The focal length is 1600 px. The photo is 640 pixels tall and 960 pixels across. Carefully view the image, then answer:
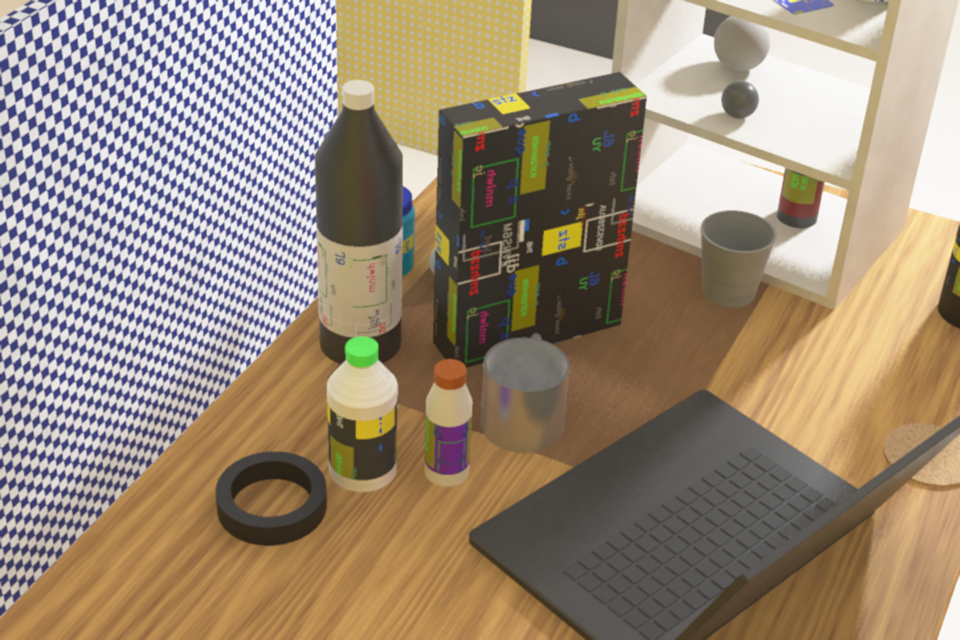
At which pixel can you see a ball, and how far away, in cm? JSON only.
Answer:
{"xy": [741, 44], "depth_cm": 184.9}

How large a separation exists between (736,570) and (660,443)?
0.181m

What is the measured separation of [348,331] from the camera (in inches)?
65.38

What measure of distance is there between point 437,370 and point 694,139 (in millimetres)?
2066

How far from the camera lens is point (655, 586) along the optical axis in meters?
1.436

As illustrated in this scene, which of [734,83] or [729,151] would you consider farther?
[729,151]

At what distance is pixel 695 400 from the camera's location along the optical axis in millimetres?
1648

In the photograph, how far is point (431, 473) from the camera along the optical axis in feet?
5.074

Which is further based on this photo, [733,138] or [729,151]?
[729,151]

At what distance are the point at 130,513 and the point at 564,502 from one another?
16.15 inches

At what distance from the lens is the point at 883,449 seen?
161.3 centimetres

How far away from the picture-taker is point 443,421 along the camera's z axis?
1.499 m

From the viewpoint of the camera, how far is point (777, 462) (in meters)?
1.577

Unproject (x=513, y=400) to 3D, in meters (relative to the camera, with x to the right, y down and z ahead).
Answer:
(0.033, 0.078, 1.553)

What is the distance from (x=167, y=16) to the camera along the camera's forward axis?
6.094 feet

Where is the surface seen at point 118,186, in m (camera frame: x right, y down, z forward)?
(-0.424, -0.156, 1.870)

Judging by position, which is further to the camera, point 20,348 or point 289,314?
point 289,314

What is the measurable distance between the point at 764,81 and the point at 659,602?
722mm

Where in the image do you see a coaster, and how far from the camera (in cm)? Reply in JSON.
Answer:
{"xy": [938, 467], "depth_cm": 159.2}
